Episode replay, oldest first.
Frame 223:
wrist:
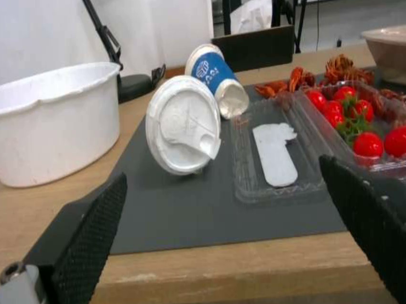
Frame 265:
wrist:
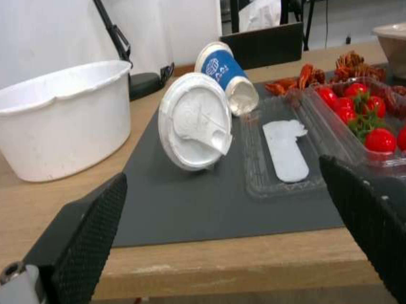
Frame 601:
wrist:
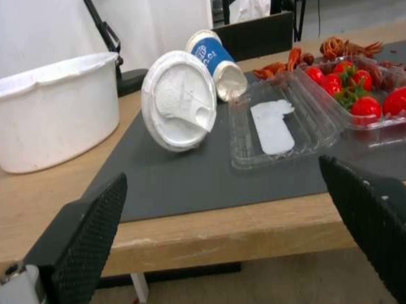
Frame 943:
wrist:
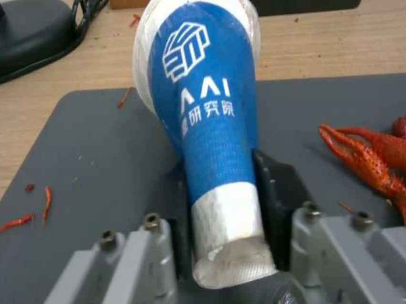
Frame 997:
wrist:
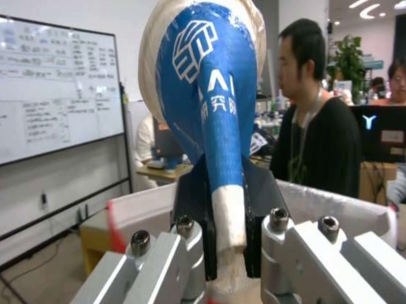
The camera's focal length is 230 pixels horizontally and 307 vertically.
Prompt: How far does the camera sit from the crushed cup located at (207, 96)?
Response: Roughly 12.1 centimetres.

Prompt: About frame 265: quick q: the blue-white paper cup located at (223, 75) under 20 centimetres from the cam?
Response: No.

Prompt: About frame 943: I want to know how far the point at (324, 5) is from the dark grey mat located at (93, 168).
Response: approx 34.9 centimetres

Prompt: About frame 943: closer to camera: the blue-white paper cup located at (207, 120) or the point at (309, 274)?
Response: The point at (309, 274) is closest.

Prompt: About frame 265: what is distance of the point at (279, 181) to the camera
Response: The camera is 25.4 centimetres from the point at (279, 181).

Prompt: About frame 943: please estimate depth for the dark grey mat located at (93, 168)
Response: Its depth is about 18.6 centimetres.

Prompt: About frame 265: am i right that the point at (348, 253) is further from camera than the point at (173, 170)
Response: No.

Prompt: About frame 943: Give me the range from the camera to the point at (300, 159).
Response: Depth: 18.0 centimetres.

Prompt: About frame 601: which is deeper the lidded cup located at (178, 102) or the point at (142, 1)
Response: The point at (142, 1) is further away.

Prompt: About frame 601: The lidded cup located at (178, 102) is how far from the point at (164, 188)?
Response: Close to 7.4 centimetres.

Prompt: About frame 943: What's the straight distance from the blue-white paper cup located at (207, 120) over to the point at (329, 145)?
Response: Straight line: 11.3 centimetres.

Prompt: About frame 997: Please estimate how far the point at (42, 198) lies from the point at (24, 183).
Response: Best guess: 21.0 centimetres.

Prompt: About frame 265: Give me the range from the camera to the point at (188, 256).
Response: About 20.0 centimetres.

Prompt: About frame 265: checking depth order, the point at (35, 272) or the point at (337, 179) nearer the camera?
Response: I'd say the point at (35, 272).

